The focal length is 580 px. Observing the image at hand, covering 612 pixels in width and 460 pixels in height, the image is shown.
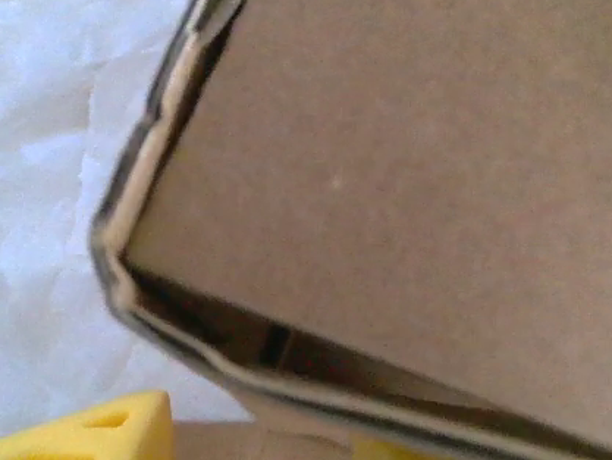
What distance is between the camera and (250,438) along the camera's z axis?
0.172m

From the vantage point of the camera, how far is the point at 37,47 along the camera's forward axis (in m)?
0.226

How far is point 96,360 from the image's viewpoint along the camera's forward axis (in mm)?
179

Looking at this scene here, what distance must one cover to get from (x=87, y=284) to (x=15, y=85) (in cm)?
9.2

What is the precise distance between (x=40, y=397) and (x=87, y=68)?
0.127 metres

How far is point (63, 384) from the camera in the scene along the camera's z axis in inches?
6.91

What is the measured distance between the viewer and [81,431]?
0.244ft

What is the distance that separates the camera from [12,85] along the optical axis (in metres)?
0.218

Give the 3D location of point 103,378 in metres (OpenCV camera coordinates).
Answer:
(-0.063, 0.046, 0.177)

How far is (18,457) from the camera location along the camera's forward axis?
6.8cm

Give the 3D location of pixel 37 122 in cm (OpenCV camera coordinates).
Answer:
(-10.3, -4.1, 21.2)

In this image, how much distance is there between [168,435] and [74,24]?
0.198 m

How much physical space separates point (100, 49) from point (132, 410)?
0.185 m

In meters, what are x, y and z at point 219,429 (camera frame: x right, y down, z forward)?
(-0.026, 0.059, 0.172)

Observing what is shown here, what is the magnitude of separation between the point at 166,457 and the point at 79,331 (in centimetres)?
10.5

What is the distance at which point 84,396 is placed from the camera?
174 mm

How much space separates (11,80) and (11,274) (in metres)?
0.083

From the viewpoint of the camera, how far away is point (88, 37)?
229mm
